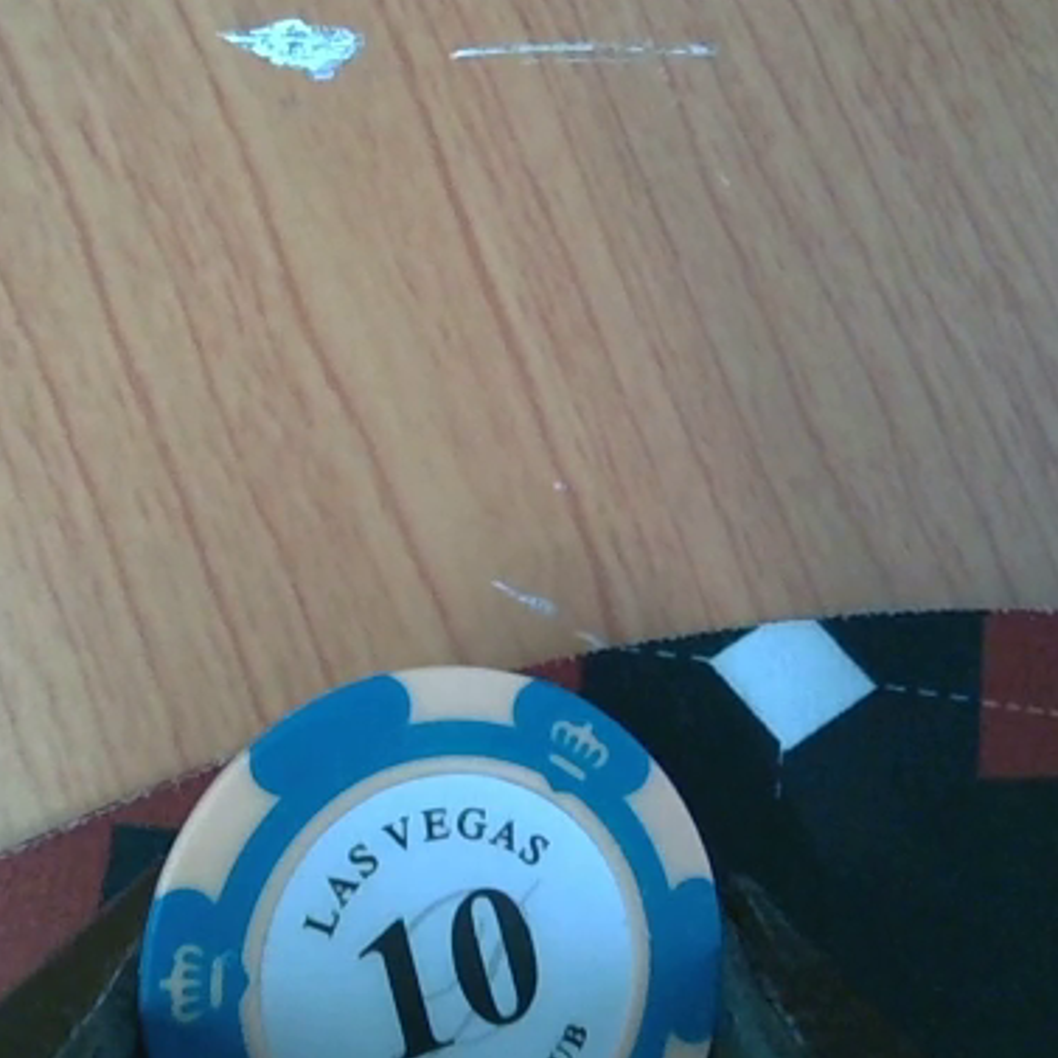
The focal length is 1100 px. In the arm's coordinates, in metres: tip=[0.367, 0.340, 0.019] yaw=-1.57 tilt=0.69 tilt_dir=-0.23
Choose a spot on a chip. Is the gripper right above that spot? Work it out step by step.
Chip: at (430, 947)
Going straight down, the gripper lands at: (456, 910)
Error right in the picture ~ -0.006 m
Error up in the picture ~ 0.001 m
Picture right, in the arm's axes = (cos(yaw), sin(yaw)) = (cos(-1.57), sin(-1.57)) = (0.001, -1.000)
Picture up, in the arm's axes = (-sin(yaw), cos(yaw)) = (1.000, 0.001)
Move = error right * picture right + error up * picture up = -0.006 * (0.001, -1.000) + 0.001 * (1.000, 0.001) = (0.001, 0.006) m
Target = tip + move = (0.367, 0.340) + (0.001, 0.006) = (0.368, 0.346) m
Length of the move = sqrt(0.001**2 + 0.006**2) = 0.006 m
Lined up (within 0.02 m)? 0.006 < 0.02, so yes
